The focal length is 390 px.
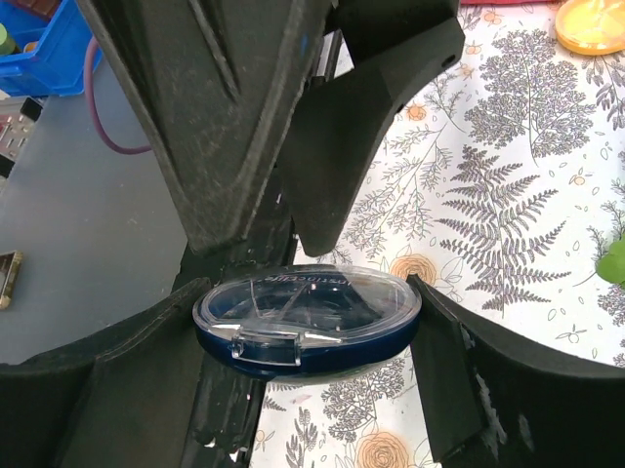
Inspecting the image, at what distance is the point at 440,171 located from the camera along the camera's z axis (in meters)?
0.360

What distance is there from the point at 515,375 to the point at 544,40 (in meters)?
0.428

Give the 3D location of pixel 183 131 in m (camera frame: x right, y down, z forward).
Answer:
(-0.030, -0.025, 0.089)

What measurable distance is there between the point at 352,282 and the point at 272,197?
0.953ft

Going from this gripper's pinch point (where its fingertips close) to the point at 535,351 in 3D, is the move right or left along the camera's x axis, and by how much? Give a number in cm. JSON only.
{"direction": "right", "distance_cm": 4.8}

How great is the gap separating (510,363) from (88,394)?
0.076 m

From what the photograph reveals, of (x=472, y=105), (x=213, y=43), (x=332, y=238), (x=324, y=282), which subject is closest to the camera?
(x=213, y=43)

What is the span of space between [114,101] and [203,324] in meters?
0.585

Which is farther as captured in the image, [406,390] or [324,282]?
[406,390]

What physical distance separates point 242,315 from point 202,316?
12 millimetres

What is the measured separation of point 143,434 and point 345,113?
14.5 centimetres

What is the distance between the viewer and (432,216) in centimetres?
34.6

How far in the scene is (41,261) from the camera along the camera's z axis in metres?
0.495

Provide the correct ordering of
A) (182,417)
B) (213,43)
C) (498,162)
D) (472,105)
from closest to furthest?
(213,43), (182,417), (498,162), (472,105)

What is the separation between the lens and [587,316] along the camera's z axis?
0.279 meters

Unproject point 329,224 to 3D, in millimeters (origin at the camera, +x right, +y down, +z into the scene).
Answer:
(8, -6, 176)

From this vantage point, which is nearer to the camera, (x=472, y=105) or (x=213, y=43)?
(x=213, y=43)

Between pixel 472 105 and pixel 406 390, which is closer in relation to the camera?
pixel 406 390

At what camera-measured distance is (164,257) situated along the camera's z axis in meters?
0.429

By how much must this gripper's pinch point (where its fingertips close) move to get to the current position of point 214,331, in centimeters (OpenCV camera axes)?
(-2.5, 0.6, -4.6)

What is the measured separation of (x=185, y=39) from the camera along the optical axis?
88mm

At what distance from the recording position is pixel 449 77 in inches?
15.61

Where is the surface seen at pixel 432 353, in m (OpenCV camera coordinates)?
(0.035, 0.034, 0.113)

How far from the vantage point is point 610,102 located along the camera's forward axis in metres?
0.333

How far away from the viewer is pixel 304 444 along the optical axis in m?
0.309

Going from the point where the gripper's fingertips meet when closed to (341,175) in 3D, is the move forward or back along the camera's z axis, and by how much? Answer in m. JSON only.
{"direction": "forward", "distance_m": 0.025}

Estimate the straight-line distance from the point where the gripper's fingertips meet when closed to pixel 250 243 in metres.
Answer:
0.260
